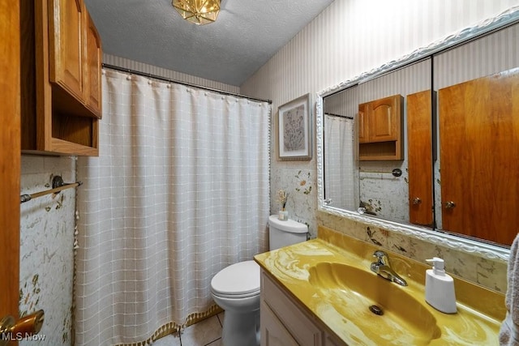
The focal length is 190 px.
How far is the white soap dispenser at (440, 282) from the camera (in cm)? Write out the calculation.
Edge pixels: (436, 257), (442, 312)
True span ≈ 19.6 cm
Apparent span = sqrt((442 - 436)^2 + (312 - 257)^2) = 55 px
Distance = focal length * true span / apparent span = 190 * 19.6 / 55 = 67.7 cm
